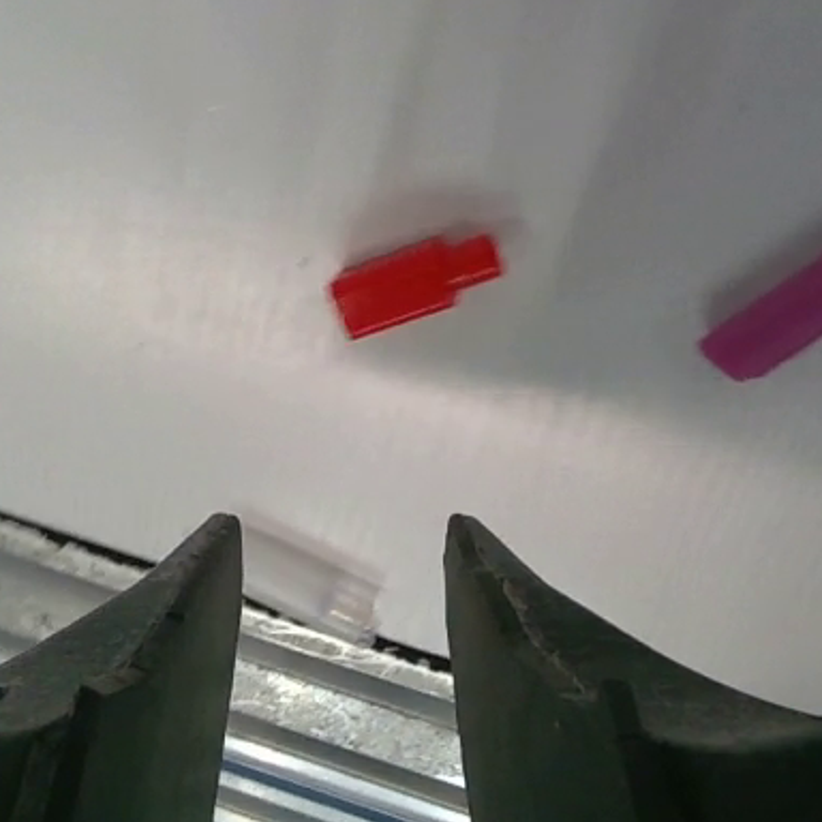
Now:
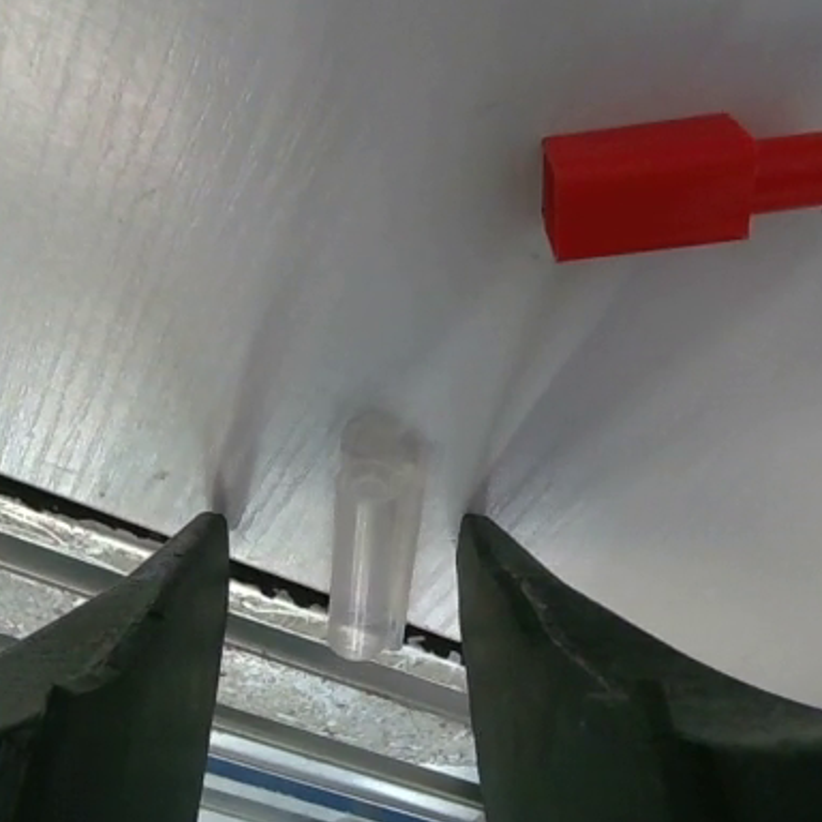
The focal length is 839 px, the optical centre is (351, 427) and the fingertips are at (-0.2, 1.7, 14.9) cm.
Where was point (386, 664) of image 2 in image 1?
[375, 674]
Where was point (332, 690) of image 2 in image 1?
[344, 702]
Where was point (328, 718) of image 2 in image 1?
[349, 730]
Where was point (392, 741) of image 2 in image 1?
[405, 752]
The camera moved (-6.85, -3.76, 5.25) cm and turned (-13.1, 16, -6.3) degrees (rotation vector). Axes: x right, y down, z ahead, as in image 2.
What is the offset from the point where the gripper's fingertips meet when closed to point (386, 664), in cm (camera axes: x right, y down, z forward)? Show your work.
Match in image 1: (375, 674)
Lens distortion: small
Without the rotation = (375, 674) rotated by (13.1, -16, 6.3) degrees = (122, 468)
Disparity in x = 122 - 386 = -264 px
Pixels from centre = 122 - 351 = -229 px
Depth = (focal length * move right - pixels from centre * move ahead) / disparity = (839 * (-6.85) - (-229) * 5.25) / (-264) = (-5747.15 - (-1202.25)) / (-264) = -4544.9 / (-264) = 17.2 cm
Right of the camera = (x - centre x) * depth / focal length = (386 - 351) * 17.2 / 839 = 0.7 cm
Down from the camera = (y - centre y) * depth / focal length = (664 - 427) * 17.2 / 839 = 4.9 cm
Offset = (right, down, depth) - fingertips = (0.7, 4.9, 17.2) - (-0.2, 1.7, 14.9) = (0.9, 3.2, 2.3) cm
Is that point where the fingertips would close? no
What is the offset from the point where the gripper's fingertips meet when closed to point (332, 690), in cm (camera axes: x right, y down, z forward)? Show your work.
Match in image 1: (344, 702)
Lens distortion: small
Without the rotation = (344, 702) rotated by (13.1, -16, 6.3) degrees = (88, 493)
Disparity in x = 88 - 332 = -244 px
Pixels from centre = 88 - 351 = -263 px
Depth = (focal length * move right - pixels from centre * move ahead) / disparity = (839 * (-6.85) - (-263) * 5.25) / (-244) = (-5747.15 - (-1380.75)) / (-244) = -4366.4 / (-244) = 17.9 cm
Right of the camera = (x - centre x) * depth / focal length = (332 - 351) * 17.9 / 839 = -0.4 cm
Down from the camera = (y - centre y) * depth / focal length = (690 - 427) * 17.9 / 839 = 5.6 cm
Offset = (right, down, depth) - fingertips = (-0.4, 5.6, 17.9) - (-0.2, 1.7, 14.9) = (-0.2, 3.9, 3.0) cm
Is that point where the fingertips would close? no
